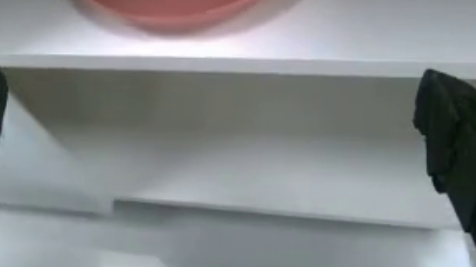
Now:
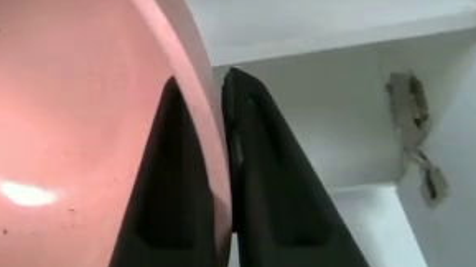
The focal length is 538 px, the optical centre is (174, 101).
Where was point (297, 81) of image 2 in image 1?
[384, 112]
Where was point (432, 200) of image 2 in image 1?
out of view
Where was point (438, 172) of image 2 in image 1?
out of view
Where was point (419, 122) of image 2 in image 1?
out of view
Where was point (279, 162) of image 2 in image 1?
on the gripper
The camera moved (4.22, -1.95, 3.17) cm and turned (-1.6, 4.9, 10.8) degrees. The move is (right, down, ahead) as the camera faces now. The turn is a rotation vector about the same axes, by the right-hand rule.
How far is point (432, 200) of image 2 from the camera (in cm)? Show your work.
Same point in image 1: out of view, so can't triangulate
Depth ≈ 40.3 cm
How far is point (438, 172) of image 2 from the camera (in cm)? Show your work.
Same point in image 1: out of view, so can't triangulate
Depth ≈ 37.3 cm
